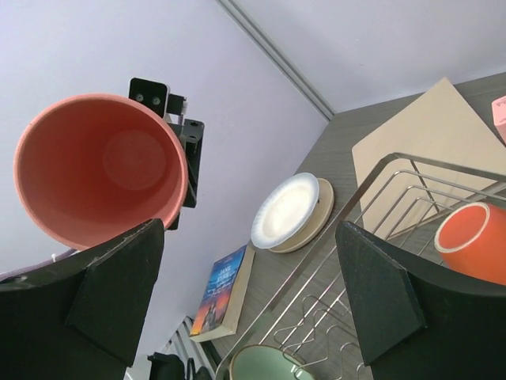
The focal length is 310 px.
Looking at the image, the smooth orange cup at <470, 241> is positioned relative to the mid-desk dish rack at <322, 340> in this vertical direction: up.
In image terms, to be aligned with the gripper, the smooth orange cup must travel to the left.
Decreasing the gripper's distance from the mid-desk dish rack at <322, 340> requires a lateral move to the right.
